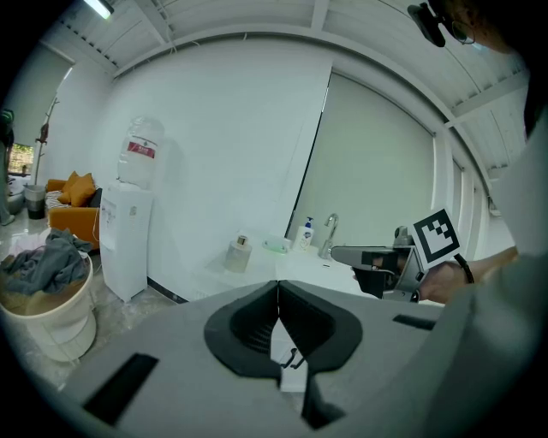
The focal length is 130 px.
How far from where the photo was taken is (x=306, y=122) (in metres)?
0.733

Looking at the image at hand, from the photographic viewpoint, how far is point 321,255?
718 millimetres

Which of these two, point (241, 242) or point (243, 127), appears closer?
point (241, 242)

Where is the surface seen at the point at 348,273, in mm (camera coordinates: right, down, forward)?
(418, 313, 642)

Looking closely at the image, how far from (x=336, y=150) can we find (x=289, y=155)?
1.456ft

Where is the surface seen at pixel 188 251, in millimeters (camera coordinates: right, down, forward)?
(-597, 235, 787)

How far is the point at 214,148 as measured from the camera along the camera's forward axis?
75.2 centimetres

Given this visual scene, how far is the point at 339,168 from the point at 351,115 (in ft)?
1.864

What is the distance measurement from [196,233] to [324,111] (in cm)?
138.7

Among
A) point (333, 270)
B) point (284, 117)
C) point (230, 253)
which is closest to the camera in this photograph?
point (230, 253)

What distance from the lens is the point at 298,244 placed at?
0.686m

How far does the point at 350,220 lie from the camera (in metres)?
0.916

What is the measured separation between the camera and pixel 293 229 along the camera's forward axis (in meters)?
0.918

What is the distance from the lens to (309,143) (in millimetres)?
739

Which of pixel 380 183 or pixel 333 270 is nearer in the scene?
pixel 333 270

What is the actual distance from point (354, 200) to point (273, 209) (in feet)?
2.141

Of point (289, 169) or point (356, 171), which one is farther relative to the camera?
point (356, 171)

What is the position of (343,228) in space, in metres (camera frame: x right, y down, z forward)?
(0.526, 0.082, 0.918)

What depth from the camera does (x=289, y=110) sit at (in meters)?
0.730

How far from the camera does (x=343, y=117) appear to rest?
883 mm

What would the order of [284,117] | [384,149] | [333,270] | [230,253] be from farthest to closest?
[384,149] → [284,117] → [333,270] → [230,253]

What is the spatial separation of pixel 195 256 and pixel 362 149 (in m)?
1.538

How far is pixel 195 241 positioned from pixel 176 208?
0.273m
